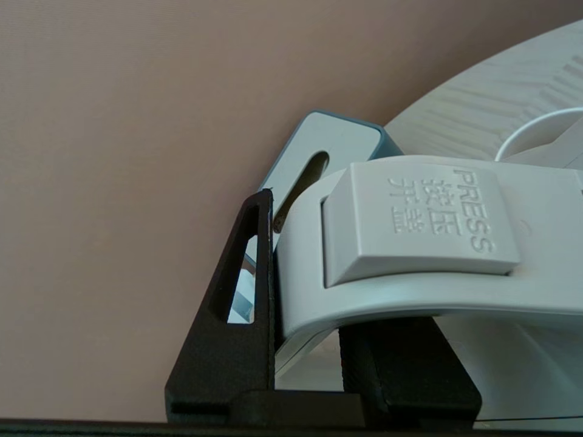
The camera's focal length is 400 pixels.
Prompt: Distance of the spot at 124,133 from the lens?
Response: 372 mm

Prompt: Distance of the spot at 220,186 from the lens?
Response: 458 mm

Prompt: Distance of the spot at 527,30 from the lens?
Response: 575 mm

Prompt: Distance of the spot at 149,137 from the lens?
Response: 387 mm

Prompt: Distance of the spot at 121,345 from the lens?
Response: 507 mm

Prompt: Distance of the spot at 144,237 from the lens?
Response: 442 mm

